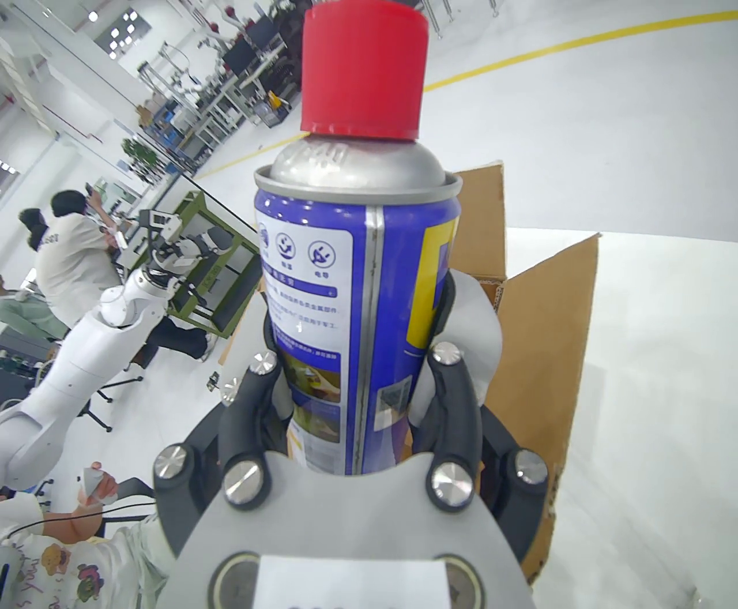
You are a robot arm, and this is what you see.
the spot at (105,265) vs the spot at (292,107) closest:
spot at (105,265)
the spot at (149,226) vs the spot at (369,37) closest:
spot at (369,37)
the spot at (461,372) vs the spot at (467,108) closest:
spot at (461,372)
